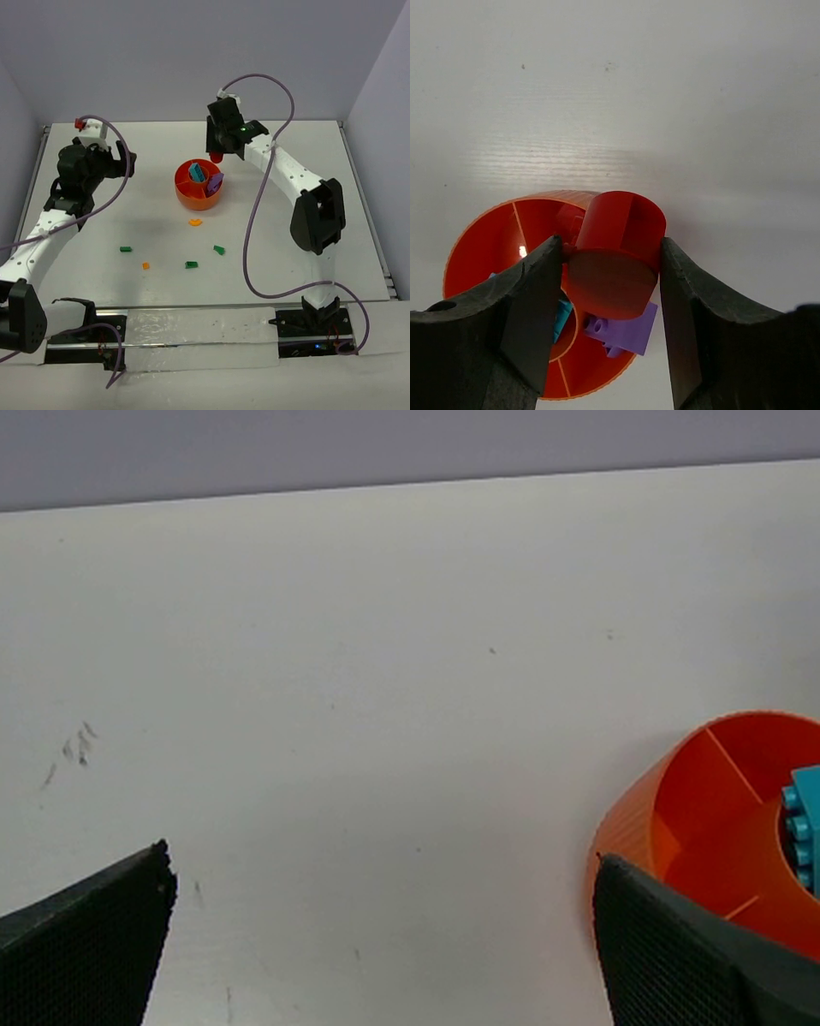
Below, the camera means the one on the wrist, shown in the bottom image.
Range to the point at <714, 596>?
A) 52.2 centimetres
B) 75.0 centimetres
A
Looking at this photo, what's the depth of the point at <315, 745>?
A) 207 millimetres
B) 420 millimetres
B
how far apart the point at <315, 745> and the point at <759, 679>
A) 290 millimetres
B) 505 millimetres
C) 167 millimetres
A
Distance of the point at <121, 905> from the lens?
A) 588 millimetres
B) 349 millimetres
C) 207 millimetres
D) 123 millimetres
D
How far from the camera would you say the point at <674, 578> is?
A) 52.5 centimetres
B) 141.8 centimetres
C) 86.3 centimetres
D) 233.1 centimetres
A
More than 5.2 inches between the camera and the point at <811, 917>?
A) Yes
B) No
A
